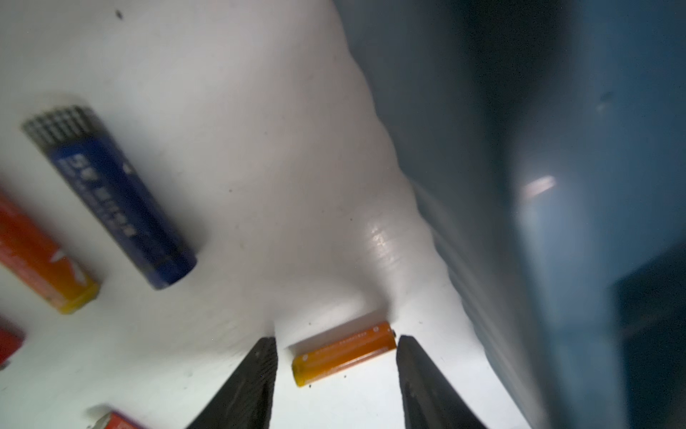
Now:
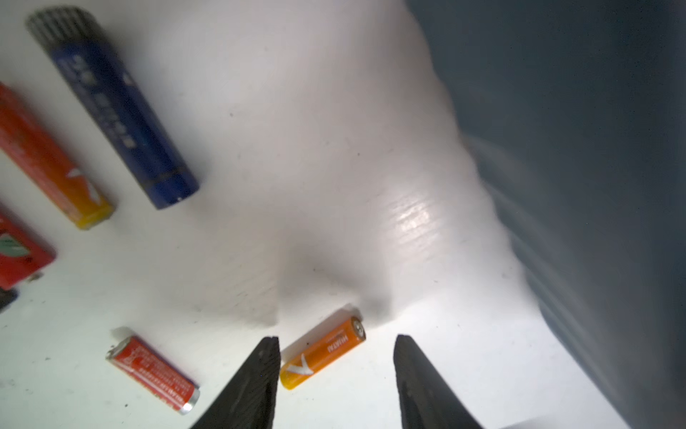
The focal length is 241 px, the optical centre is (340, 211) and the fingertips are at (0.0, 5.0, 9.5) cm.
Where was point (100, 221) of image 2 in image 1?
[86, 303]
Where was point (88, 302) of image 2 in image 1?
[61, 384]
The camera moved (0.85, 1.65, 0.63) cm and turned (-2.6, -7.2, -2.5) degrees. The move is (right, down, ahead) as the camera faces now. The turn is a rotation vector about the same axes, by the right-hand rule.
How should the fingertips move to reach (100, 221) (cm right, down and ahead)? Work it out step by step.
Same point in image 1: (86, 303)
Lens distortion: small
Without the rotation = (86, 303) rotated by (2.6, 7.2, 2.5) degrees = (143, 272)
Parallax in y = 272 - 221 = 51 px
Pixels from centre = 272 - 211 = 61 px
Depth = (focal length * move down - pixels from centre * move ahead) / parallax = (241 * 1.65 - 61 * 0.63) / 51 = (397.65 - 38.43) / 51 = 359.22 / 51 = 7.0 cm
Right of the camera = (x - centre x) * depth / focal length = (100 - 340) * 7.0 / 241 = -7.0 cm
Down from the camera = (y - centre y) * depth / focal length = (221 - 211) * 7.0 / 241 = 0.3 cm
Offset = (right, down, depth) - fingertips = (-7.0, 0.3, 7.0) - (0.0, 5.0, 9.5) = (-7.0, -4.7, -2.5) cm
Is that point where the fingertips would close? no
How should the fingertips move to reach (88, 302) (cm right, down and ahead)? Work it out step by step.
Same point in image 1: (61, 384)
Lens distortion: small, but non-square pixels can throw off triangulation
Depth ~ 9.8 cm
Right of the camera ~ -10.3 cm
Down from the camera ~ 3.5 cm
Offset = (right, down, depth) - fingertips = (-10.3, 3.5, 9.8) - (0.0, 5.0, 9.5) = (-10.3, -1.5, 0.3) cm
Is that point where the fingertips would close? no
